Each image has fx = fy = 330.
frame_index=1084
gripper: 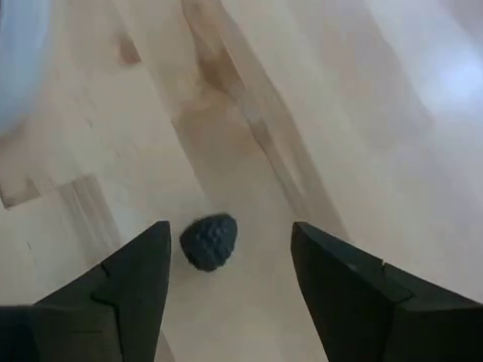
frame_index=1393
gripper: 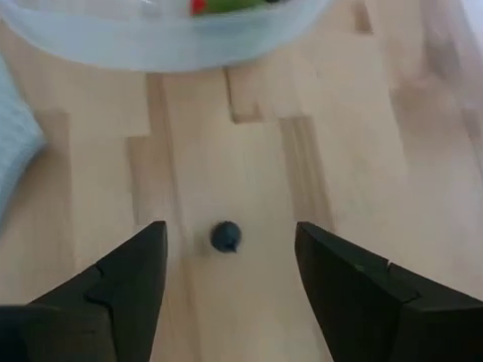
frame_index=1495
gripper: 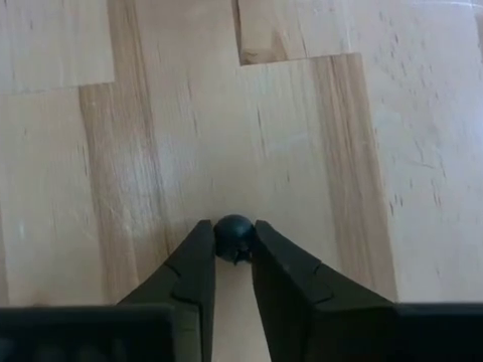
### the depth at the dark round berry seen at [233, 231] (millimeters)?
107

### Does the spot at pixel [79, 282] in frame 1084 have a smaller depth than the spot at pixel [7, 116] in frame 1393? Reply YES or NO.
YES.

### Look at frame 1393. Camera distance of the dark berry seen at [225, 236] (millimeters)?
161

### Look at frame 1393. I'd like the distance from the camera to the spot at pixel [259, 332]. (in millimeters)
158

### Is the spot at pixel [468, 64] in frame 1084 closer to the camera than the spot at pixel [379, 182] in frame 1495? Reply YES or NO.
NO.

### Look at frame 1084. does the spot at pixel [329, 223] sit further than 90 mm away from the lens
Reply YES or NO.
YES.

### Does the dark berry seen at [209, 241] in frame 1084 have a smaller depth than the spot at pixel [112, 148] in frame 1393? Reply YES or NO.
YES.

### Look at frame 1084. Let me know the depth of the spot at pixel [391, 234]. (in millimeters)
175

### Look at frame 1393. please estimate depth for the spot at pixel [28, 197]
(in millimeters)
159

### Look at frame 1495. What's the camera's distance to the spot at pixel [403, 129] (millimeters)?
123

